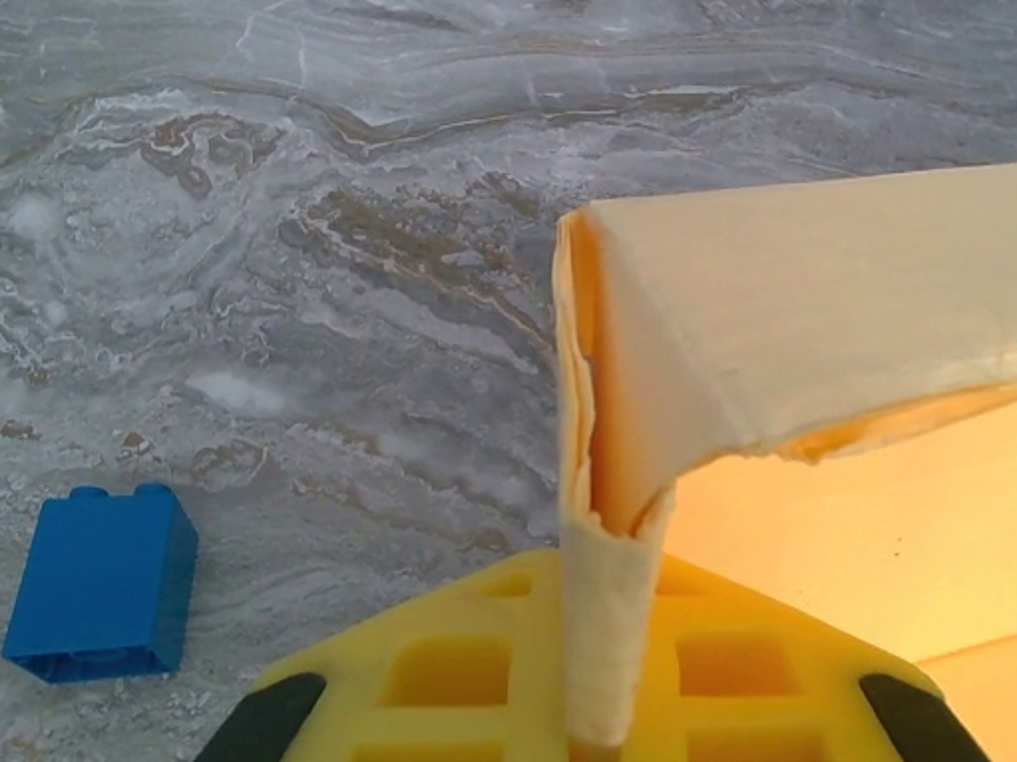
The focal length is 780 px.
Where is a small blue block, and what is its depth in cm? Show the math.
Pixel: (102, 597)
Edges: (88, 679), (114, 496)
Apparent span = sqrt((114 - 88)**2 + (679 - 496)**2) = 185 px
True span ~ 4.9 cm
Distance from the camera = focal length * true span / apparent span = 780 * 4.9 / 185 = 20.7 cm
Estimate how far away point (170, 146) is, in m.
0.320
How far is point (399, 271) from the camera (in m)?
0.303
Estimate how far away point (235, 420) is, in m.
0.255
